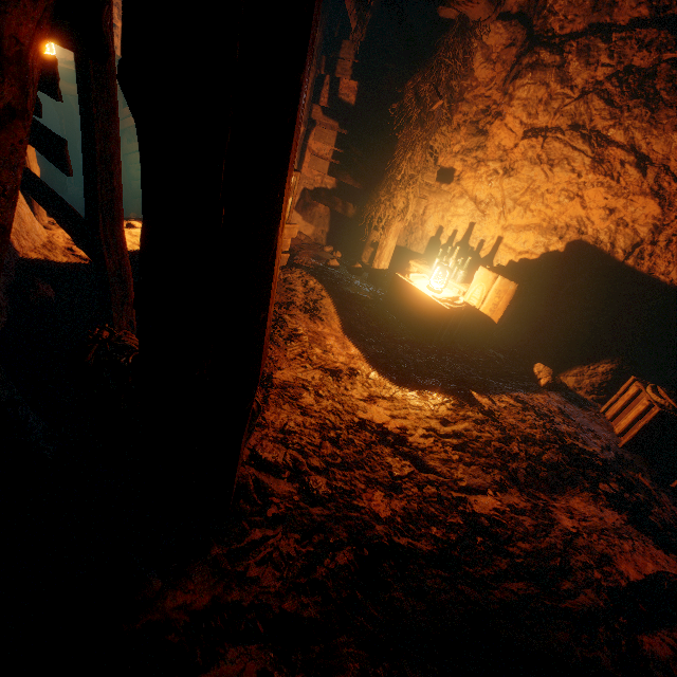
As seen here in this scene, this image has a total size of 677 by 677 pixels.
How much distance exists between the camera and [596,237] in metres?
4.43

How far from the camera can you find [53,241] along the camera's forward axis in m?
4.07

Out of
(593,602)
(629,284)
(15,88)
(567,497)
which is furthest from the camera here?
(629,284)

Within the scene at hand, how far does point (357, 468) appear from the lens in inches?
107

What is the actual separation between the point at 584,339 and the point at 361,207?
4.13 metres

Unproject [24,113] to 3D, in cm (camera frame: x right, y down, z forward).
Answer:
(-119, -85, 129)

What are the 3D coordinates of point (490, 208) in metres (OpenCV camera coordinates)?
(2.35, -2.01, 5.24)

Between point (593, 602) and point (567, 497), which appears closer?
point (593, 602)

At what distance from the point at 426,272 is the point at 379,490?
3.80 meters

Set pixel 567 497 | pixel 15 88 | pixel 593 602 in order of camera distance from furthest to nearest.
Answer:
pixel 567 497, pixel 593 602, pixel 15 88

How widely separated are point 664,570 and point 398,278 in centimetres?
392

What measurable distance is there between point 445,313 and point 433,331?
326 millimetres

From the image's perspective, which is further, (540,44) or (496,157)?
(496,157)

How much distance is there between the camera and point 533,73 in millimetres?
4043

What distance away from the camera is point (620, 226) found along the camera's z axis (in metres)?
4.21

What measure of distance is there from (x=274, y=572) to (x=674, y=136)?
5.58 meters

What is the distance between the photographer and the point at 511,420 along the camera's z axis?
3549mm

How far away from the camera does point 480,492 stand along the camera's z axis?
2.70 meters

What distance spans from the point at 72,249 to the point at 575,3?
6272 mm

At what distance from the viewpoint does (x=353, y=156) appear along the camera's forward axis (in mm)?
6363

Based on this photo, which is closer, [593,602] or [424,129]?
[593,602]

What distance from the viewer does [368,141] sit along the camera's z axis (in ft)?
19.9

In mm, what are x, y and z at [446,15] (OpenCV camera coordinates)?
(1328, -3957, 4145)
